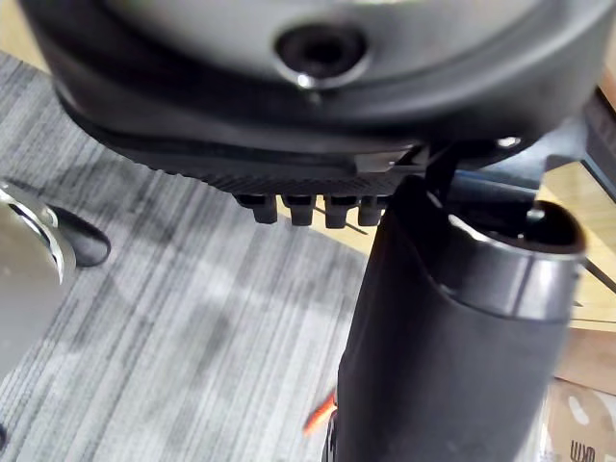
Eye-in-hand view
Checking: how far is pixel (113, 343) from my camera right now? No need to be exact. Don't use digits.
Five hundred three millimetres.
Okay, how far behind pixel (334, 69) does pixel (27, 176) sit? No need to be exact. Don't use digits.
Four hundred seven millimetres.
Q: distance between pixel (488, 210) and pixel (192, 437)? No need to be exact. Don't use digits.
Six hundred eighty-five millimetres.
